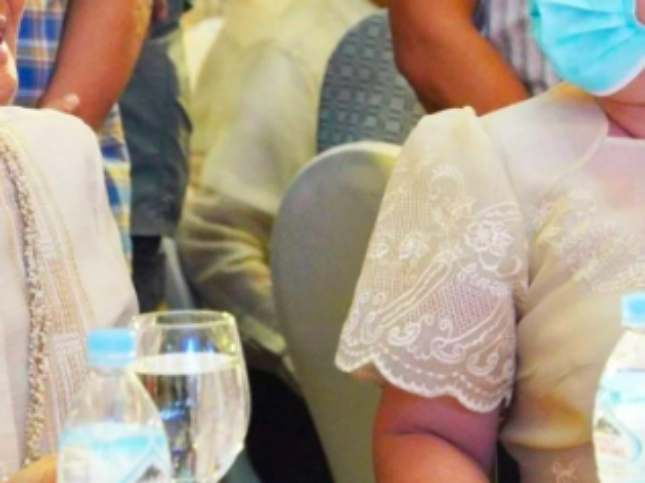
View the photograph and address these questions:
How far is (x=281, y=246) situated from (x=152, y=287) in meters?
0.81

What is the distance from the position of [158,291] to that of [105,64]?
2.37 ft

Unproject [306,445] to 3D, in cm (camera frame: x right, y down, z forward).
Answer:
(-3, 36, 337)

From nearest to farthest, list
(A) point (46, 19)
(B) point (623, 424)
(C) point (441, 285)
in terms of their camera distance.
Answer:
1. (B) point (623, 424)
2. (C) point (441, 285)
3. (A) point (46, 19)

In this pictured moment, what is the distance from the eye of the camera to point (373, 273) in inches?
91.0

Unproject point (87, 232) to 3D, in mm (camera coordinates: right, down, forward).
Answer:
(-294, -11, 2367)

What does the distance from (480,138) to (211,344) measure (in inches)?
33.8

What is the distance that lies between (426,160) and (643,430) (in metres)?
0.89

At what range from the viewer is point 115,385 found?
4.79 feet

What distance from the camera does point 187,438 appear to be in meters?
1.53

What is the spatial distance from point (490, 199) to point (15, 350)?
23.5 inches

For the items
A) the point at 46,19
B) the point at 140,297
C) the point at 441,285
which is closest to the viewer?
the point at 441,285

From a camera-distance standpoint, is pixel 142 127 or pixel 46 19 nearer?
pixel 46 19

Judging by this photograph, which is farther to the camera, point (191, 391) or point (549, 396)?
point (549, 396)

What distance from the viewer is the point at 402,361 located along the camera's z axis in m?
2.26

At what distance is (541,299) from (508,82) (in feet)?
2.12

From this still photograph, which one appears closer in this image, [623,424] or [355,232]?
[623,424]

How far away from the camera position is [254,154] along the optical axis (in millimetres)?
3821

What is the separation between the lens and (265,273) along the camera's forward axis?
12.1ft

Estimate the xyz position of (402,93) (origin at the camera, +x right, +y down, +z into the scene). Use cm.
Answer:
(15, -28, 359)

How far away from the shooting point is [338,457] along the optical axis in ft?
9.17

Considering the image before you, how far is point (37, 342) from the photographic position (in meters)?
2.22

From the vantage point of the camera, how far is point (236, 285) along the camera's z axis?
143 inches
